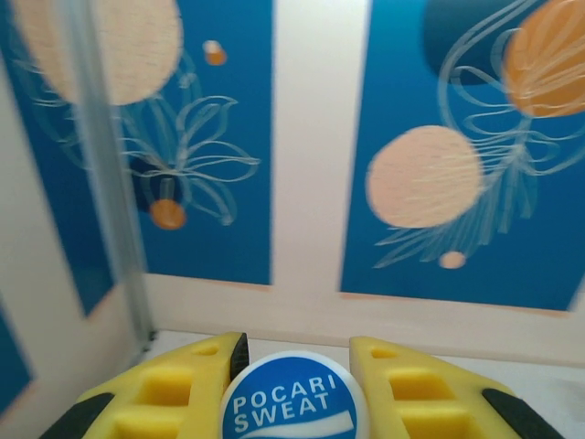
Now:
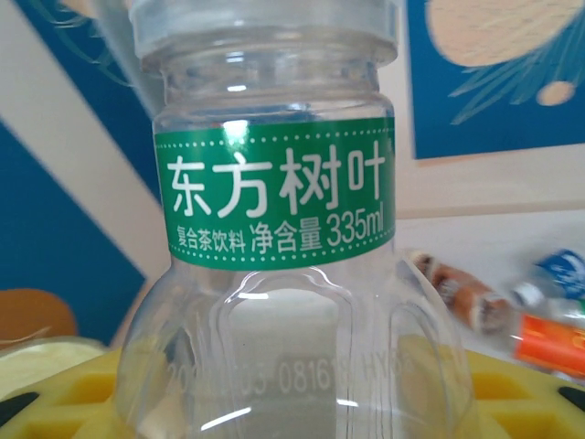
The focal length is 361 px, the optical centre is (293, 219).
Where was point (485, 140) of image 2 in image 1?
[398, 286]
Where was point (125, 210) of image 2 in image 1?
[38, 294]
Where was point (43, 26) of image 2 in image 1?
[24, 101]
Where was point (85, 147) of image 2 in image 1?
[20, 220]
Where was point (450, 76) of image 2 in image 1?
[377, 229]
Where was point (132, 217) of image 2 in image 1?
[42, 302]
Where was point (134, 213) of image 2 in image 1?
[47, 298]
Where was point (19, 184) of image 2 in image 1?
out of view
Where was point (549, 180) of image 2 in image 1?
[444, 329]
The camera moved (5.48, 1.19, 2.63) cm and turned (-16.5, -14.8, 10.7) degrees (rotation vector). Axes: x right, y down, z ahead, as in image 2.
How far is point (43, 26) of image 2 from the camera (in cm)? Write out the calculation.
In image 1: (24, 101)
Lens distortion: small
Corrected for the turn = (24, 101) rotated by (16.5, 14.8, -10.7) degrees = (102, 46)
Shift in x = 102 - 43 = 59 px
Pixels from centre = 102 - 293 = -191 px
Depth = (focal length * move right - pixels from centre * move ahead) / shift = (361 * 5.48 - (-191) * 2.63) / 59 = (1978.28 - (-502.33)) / 59 = 2480.61 / 59 = 42.0 cm
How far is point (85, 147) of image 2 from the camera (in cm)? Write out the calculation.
In image 1: (20, 220)
Lens distortion: small
Corrected for the turn = (20, 220) rotated by (16.5, 14.8, -10.7) degrees = (136, 158)
Shift in x = 136 - 85 = 51 px
Pixels from centre = 136 - 293 = -157 px
Depth = (focal length * move right - pixels from centre * move ahead) / shift = (361 * 5.48 - (-157) * 2.63) / 51 = (1978.28 - (-412.91)) / 51 = 2391.19 / 51 = 46.9 cm
